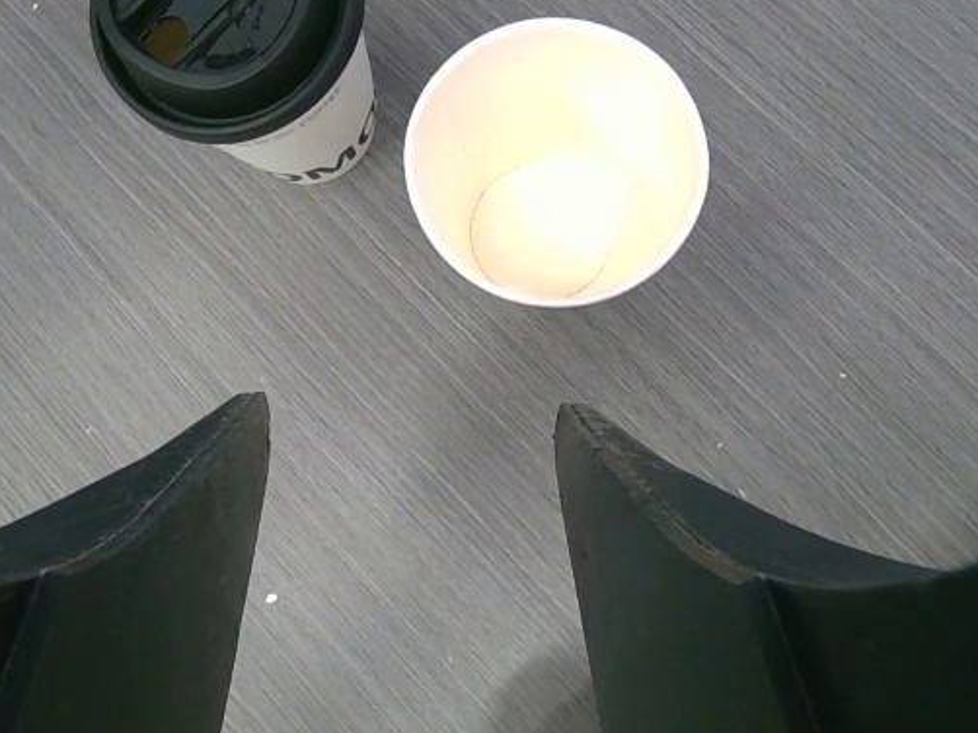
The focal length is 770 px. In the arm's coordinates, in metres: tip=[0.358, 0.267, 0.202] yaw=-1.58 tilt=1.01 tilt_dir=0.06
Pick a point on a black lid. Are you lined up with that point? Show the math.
Black lid: pixel (217, 6)
Where the gripper would land if it went straight down: (460, 426)
Gap right in the picture ~ -0.067 m
Gap up in the picture ~ 0.125 m
Picture right, in the arm's axes = (cos(yaw), sin(yaw)) = (cos(-1.58), sin(-1.58)) = (-0.009, -1.000)
Picture up, in the arm's axes = (-sin(yaw), cos(yaw)) = (1.000, -0.009)
Move = gap right * picture right + gap up * picture up = -0.067 * (-0.009, -1.000) + 0.125 * (1.000, -0.009) = (0.126, 0.066) m
New position = tip + move = (0.358, 0.267) + (0.126, 0.066) = (0.484, 0.333) m
Length of the move = sqrt(0.126**2 + 0.066**2) = 0.142 m
Lined up (within 0.02 m)? 0.142 >= 0.02, so no
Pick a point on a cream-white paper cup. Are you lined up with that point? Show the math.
Cream-white paper cup: pixel (556, 139)
Where the gripper would land if it went straight down: (460, 426)
Gap right in the picture ~ 0.041 m
Gap up in the picture ~ 0.114 m
Picture right, in the arm's axes = (cos(yaw), sin(yaw)) = (cos(-1.58), sin(-1.58)) = (-0.009, -1.000)
Picture up, in the arm's axes = (-sin(yaw), cos(yaw)) = (1.000, -0.009)
Move = gap right * picture right + gap up * picture up = 0.041 * (-0.009, -1.000) + 0.114 * (1.000, -0.009) = (0.114, -0.042) m
New position = tip + move = (0.358, 0.267) + (0.114, -0.042) = (0.472, 0.225) m
Length of the move = sqrt(0.114**2 + (-0.042)**2) = 0.121 m
Lined up (within 0.02 m)? 0.121 >= 0.02, so no
